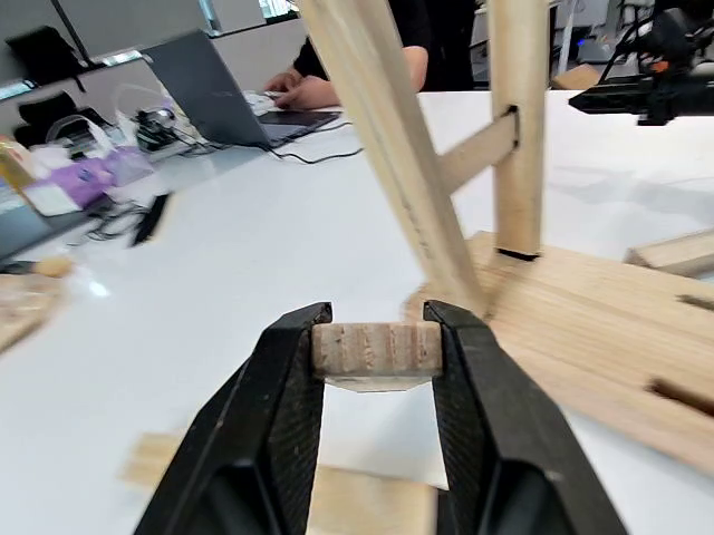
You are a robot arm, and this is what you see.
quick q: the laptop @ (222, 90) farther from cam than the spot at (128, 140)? No.
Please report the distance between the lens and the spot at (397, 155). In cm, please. 17.0 cm.
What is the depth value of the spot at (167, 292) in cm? 41.4 cm.
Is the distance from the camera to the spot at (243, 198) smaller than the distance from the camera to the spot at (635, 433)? No.
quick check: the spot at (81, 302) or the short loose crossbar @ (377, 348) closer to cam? The short loose crossbar @ (377, 348).
